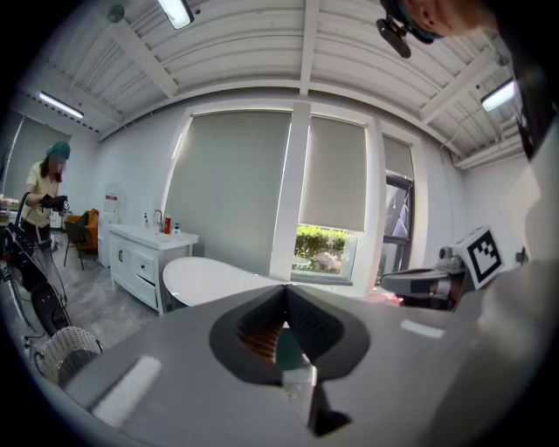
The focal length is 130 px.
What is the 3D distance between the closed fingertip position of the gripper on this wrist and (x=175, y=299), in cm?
76.2

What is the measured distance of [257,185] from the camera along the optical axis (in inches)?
56.01

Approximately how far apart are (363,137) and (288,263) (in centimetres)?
184.4

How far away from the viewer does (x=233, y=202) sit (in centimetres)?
142.1

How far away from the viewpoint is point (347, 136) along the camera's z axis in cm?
140.0

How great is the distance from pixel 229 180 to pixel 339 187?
1267 millimetres

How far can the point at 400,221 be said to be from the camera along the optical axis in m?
1.548

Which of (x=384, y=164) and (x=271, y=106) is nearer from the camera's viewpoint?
(x=384, y=164)

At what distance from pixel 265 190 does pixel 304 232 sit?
26.67 inches

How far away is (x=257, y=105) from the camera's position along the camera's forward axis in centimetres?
137.6

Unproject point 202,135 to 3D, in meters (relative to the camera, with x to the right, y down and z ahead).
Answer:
(-1.115, -1.215, 1.477)

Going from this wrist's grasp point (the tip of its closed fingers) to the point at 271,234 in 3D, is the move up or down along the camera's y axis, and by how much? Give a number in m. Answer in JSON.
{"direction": "down", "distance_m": 0.080}

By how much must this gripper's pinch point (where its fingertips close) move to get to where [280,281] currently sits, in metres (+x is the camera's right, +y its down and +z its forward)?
(-0.016, 0.516, 1.073)

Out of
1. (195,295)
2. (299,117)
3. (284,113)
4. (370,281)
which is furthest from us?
(284,113)

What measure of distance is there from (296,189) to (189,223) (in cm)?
134.1

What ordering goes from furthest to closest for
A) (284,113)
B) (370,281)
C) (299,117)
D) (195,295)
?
(284,113), (299,117), (370,281), (195,295)

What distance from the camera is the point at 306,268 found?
154.6 cm

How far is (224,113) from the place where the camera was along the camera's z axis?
1.480 meters

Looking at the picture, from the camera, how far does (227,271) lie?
3.770ft

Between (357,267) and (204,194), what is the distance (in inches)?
79.88

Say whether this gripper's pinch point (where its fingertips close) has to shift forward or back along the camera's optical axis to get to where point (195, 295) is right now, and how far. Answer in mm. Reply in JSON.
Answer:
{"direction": "forward", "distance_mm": 581}

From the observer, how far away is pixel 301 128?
1.276 m

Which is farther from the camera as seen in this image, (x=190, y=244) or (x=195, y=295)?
(x=190, y=244)

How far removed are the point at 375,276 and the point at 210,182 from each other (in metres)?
2.130

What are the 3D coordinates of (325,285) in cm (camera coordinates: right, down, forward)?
(50.8, 74.6, 139.5)

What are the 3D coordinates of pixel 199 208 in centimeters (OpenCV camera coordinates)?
(-99.2, -16.8, 143.0)
